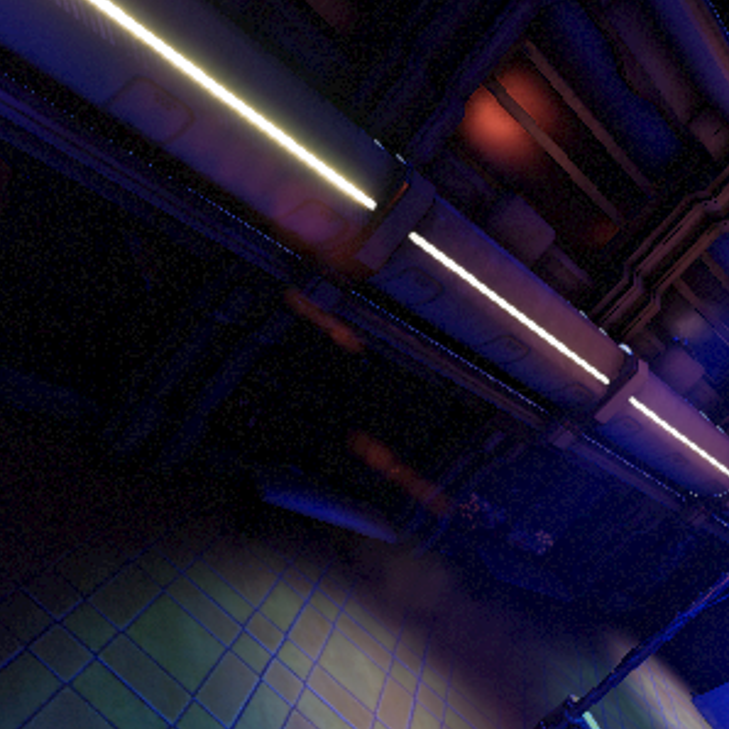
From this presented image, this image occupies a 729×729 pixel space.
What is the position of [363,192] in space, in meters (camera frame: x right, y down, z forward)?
(-0.01, -1.65, 7.56)

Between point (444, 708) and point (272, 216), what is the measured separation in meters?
6.42

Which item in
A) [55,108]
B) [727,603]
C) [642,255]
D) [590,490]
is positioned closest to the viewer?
[55,108]

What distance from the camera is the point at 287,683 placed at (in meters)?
8.04

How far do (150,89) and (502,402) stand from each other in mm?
6379

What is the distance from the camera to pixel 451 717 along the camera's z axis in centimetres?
967

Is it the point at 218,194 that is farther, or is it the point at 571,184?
the point at 571,184

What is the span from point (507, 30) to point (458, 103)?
0.85 metres

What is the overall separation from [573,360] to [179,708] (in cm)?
642

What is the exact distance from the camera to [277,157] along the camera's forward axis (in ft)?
22.9

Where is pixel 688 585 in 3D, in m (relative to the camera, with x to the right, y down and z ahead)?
(7.72, 5.29, 18.57)

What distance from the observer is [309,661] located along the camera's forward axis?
8.60 meters

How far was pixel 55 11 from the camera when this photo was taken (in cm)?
563

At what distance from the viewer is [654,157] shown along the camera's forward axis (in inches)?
417

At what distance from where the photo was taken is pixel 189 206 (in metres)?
7.28

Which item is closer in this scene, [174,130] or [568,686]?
[174,130]

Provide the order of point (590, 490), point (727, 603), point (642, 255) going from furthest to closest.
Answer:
point (727, 603), point (590, 490), point (642, 255)

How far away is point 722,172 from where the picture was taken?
34.6 feet

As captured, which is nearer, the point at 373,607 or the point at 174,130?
the point at 174,130

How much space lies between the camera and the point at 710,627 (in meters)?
18.2

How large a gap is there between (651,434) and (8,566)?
9.28 metres

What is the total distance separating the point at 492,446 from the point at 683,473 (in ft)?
12.9

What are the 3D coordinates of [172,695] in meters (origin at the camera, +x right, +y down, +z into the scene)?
(-1.70, 2.94, 6.83)
